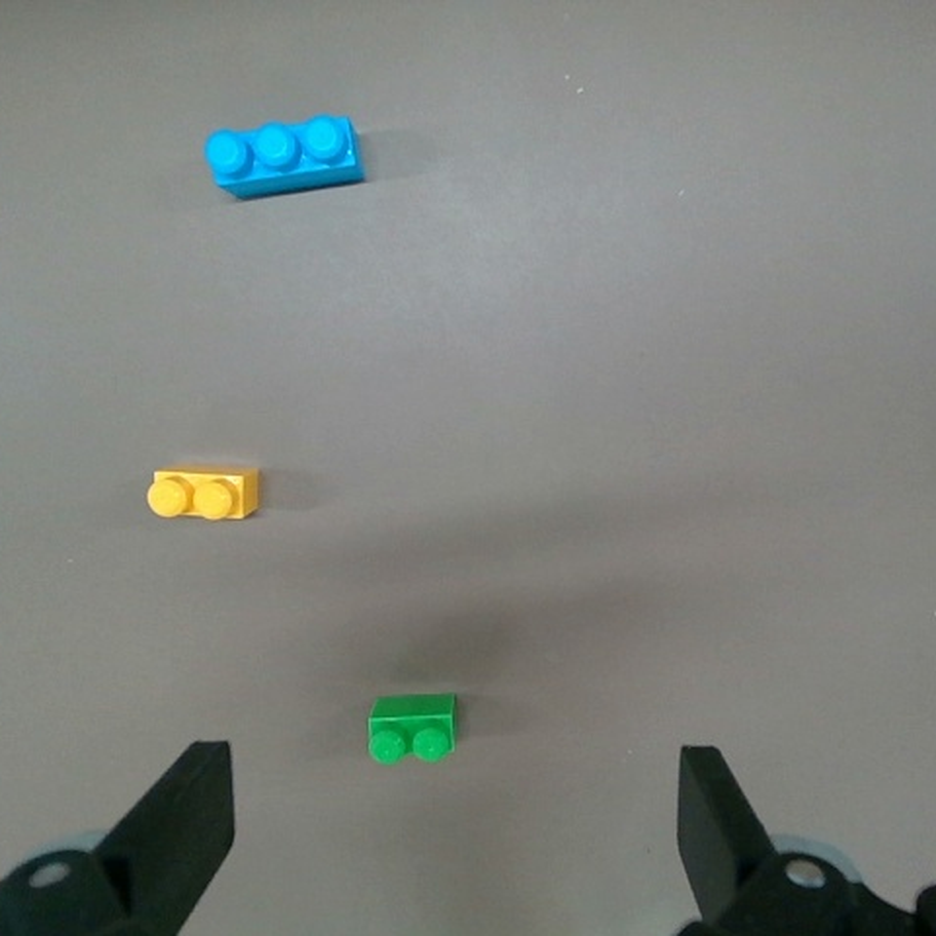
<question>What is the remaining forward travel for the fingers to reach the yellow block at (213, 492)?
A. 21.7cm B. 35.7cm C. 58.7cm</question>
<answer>B.</answer>
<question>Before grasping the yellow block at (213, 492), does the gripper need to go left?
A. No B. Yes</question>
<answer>B.</answer>
